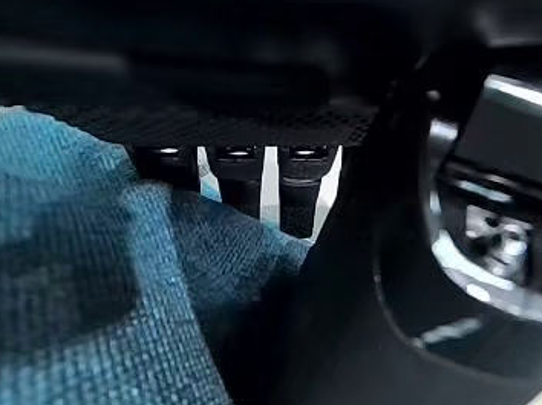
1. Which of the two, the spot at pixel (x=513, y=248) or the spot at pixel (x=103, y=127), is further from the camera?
The spot at pixel (x=103, y=127)
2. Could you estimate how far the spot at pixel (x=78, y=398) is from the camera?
About 6.7 cm
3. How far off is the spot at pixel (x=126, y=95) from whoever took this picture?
About 6.6 cm
